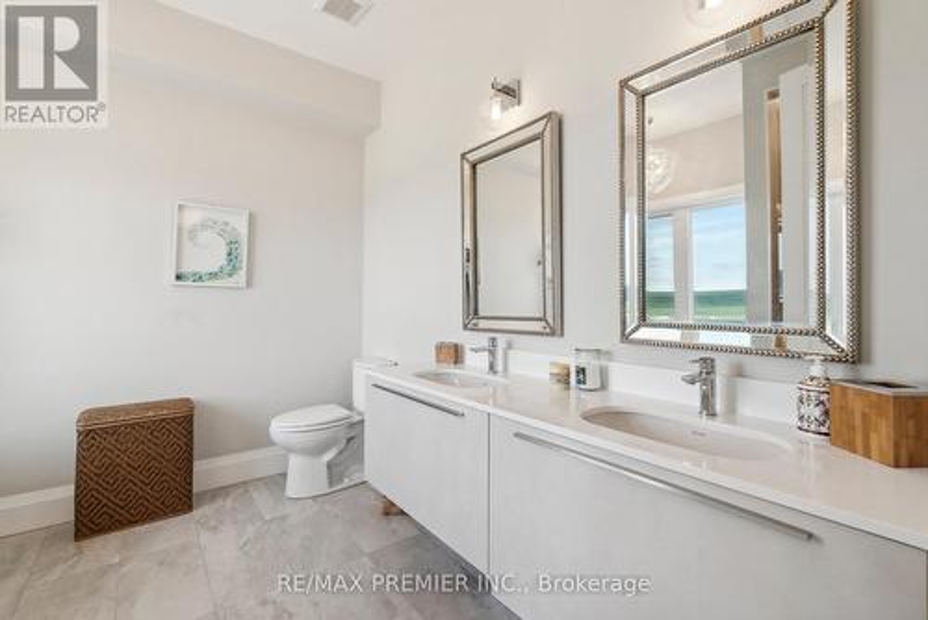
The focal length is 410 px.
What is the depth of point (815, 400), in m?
0.979
